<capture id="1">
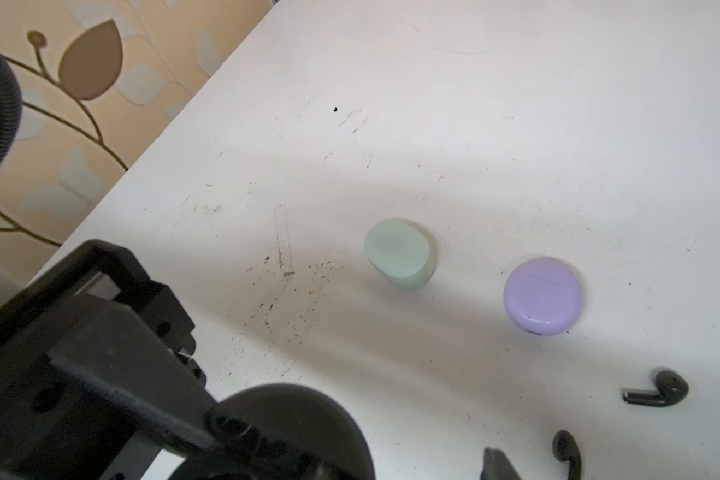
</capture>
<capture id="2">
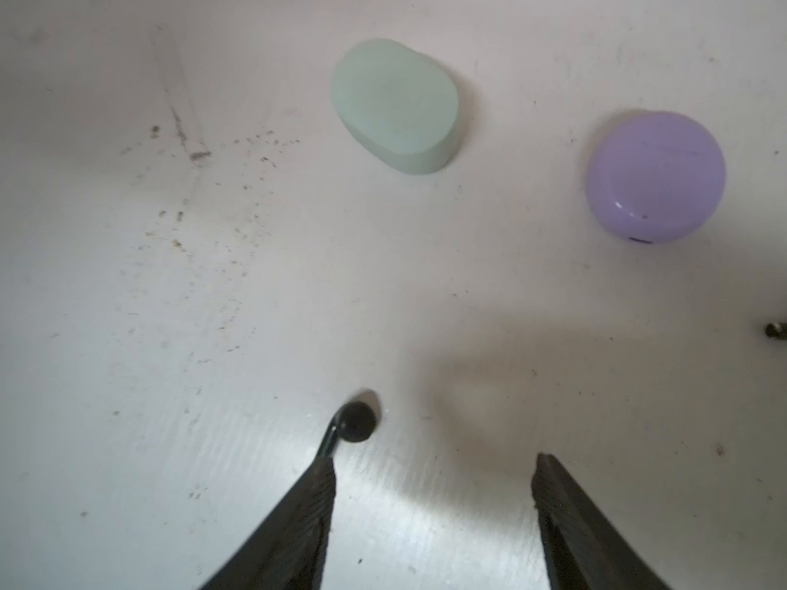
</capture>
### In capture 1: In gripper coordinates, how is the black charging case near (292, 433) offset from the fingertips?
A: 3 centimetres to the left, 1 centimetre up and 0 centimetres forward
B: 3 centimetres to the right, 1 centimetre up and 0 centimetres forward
A

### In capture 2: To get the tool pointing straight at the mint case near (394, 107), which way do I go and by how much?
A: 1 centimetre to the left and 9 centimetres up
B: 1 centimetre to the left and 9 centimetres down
A

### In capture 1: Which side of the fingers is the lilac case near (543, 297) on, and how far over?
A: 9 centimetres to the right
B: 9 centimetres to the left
A

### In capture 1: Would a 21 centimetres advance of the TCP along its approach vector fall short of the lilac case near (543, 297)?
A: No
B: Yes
A

